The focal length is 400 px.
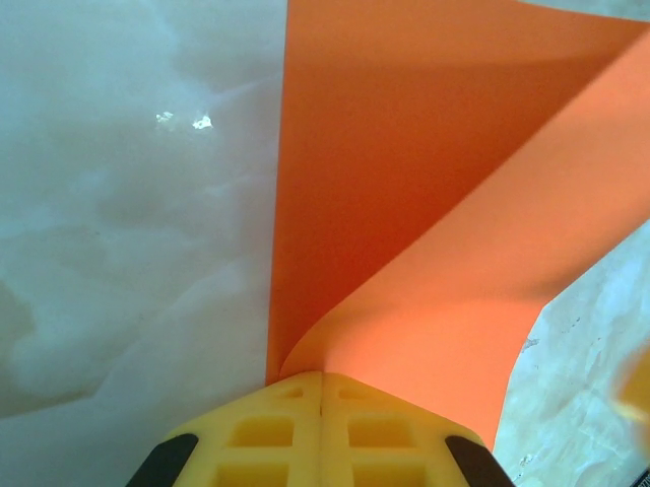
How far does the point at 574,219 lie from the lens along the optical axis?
13.1 centimetres

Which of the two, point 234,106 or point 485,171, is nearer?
point 234,106

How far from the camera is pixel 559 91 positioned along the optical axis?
0.106m

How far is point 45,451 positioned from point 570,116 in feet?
0.469

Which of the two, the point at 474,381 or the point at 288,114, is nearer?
the point at 288,114

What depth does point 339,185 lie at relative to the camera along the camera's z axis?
0.078 metres

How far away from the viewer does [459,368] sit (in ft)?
0.396

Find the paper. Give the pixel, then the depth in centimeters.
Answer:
(406,203), 9.0 centimeters

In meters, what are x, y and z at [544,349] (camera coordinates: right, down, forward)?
(0.088, 0.040, 0.153)

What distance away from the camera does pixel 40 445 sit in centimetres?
6.3

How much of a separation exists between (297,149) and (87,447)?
0.063 m

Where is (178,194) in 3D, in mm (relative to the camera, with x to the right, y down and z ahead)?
(-22, -8, 63)

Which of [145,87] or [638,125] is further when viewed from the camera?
[638,125]

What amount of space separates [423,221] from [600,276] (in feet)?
0.371

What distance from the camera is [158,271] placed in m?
0.066

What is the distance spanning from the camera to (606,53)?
110 millimetres

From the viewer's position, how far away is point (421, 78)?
81 millimetres

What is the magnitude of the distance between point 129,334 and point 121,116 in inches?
1.36
